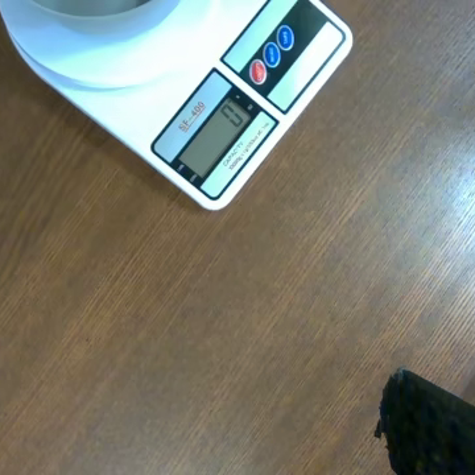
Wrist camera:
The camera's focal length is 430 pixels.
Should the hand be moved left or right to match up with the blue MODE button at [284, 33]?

right

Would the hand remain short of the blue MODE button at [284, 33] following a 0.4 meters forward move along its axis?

nope

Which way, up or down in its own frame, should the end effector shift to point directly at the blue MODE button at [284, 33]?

up

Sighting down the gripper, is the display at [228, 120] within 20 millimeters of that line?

nope

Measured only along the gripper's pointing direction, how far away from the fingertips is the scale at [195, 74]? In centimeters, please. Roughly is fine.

22 centimeters

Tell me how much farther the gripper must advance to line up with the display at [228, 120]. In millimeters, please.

214 millimeters

